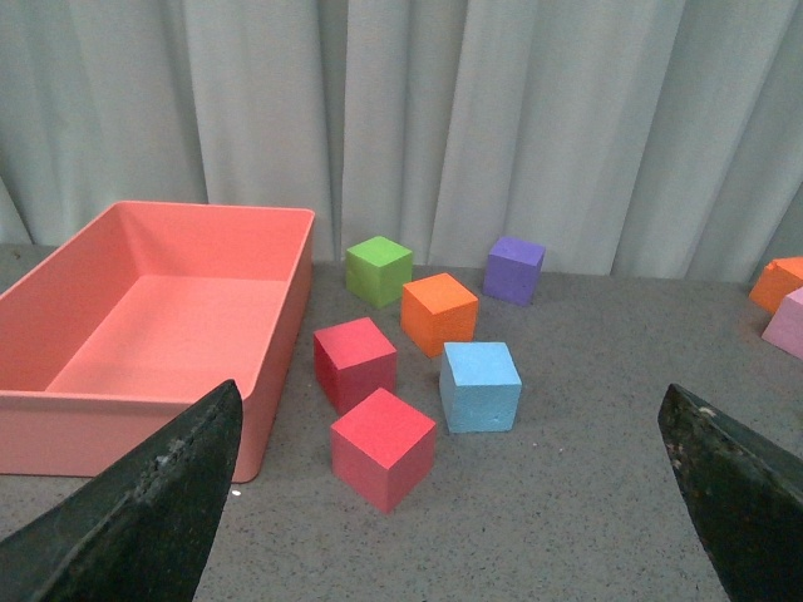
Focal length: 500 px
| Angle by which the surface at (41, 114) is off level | 88 deg |
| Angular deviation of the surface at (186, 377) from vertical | 90 deg |
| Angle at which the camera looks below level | 32 deg |
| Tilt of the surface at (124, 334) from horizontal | 1 deg |
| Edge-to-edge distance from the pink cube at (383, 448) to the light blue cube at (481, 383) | 4.6 cm |
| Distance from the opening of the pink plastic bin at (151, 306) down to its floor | 9.8 cm |
